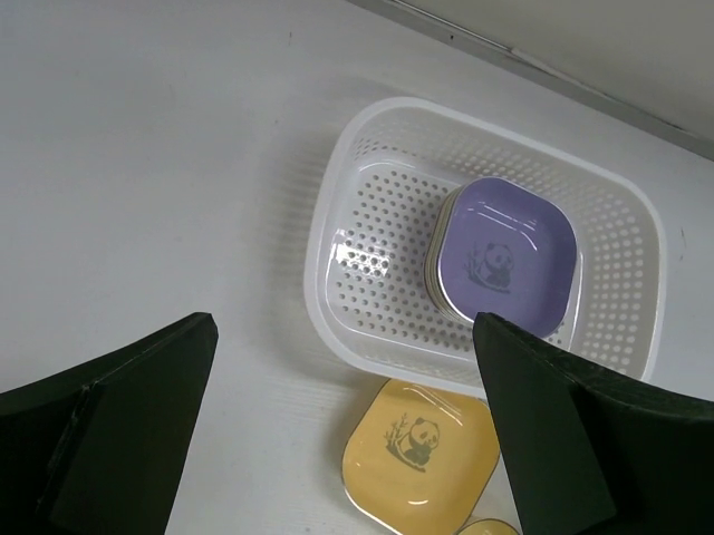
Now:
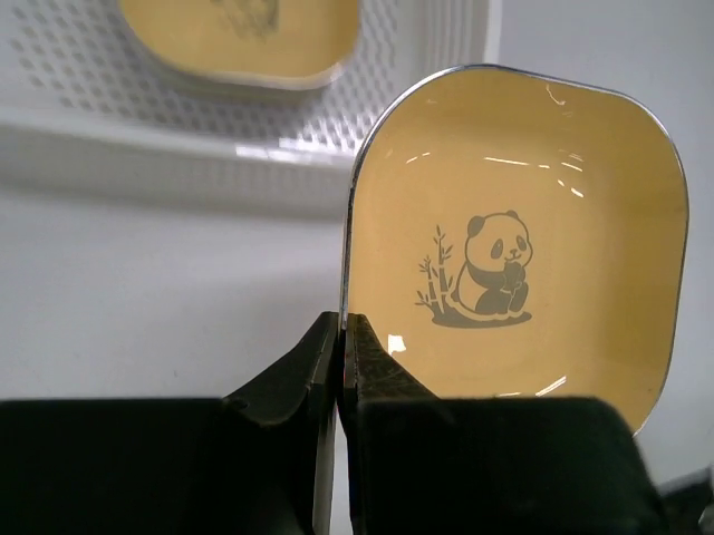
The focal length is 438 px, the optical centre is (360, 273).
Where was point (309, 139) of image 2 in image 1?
hidden
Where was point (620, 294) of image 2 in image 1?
out of view
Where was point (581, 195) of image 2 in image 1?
out of view
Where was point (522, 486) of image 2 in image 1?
on the gripper
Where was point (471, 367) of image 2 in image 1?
out of view
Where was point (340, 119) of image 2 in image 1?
hidden
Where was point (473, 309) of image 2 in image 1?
out of view
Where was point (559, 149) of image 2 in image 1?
out of view
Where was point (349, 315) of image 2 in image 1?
on the gripper
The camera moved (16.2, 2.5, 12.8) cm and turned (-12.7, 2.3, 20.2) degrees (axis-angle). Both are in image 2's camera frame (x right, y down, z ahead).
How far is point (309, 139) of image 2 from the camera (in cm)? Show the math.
Match in image 1: hidden, so can't triangulate
Estimated depth ~ 34.3 cm
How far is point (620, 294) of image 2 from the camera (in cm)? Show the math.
Match in image 1: out of view, so can't triangulate
Estimated depth ~ 18.0 cm
